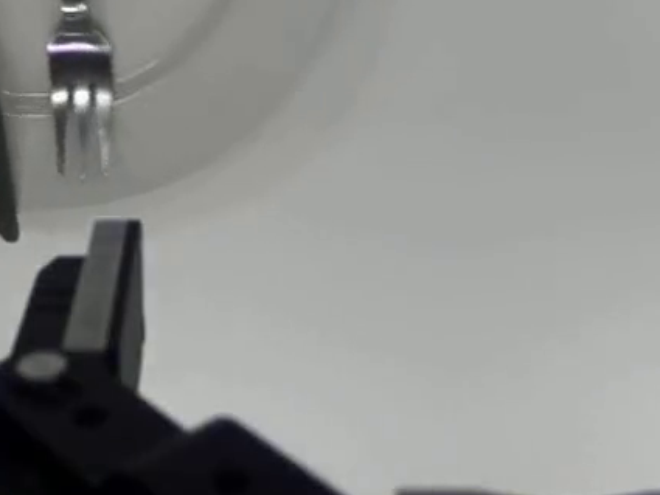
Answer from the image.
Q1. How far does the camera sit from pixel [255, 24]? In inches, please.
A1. About 17.5 inches from the camera.

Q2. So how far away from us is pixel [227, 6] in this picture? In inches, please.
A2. Approximately 17.4 inches.

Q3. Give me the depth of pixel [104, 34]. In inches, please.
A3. Looks like 17.3 inches.

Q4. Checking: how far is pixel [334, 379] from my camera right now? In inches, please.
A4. That's 21.3 inches.

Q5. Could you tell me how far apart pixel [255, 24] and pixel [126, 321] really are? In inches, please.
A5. I'd say 12.8 inches.

